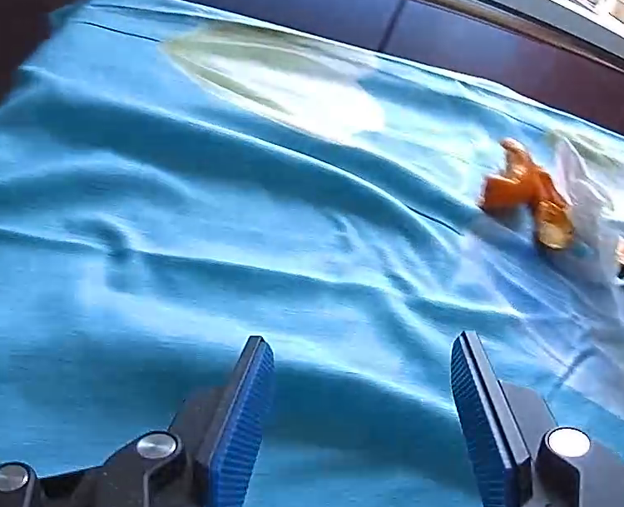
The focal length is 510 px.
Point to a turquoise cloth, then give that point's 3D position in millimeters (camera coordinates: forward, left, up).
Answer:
[157, 263], at (164, 51, -4)

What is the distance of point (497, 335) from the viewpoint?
0.195 m

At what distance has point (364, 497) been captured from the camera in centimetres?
12.9

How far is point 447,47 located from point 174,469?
2.222 ft

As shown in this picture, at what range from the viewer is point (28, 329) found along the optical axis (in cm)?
12.8

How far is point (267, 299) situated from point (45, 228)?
79mm

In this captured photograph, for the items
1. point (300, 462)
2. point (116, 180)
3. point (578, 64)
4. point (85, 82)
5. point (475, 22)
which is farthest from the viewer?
point (578, 64)

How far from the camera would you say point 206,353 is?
142mm

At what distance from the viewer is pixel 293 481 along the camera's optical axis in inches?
4.98

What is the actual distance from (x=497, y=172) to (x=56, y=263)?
249 mm

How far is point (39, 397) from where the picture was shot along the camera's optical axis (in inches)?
4.60

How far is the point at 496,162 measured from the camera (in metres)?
0.306

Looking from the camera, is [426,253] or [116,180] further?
[426,253]

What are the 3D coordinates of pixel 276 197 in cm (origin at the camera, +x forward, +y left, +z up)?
(21.1, 1.5, 2.3)

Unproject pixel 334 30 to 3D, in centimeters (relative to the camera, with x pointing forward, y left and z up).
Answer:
(57.1, -2.4, 26.5)

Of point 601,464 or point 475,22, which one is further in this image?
point 475,22

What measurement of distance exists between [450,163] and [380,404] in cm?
17.5

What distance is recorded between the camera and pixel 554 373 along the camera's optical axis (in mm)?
190
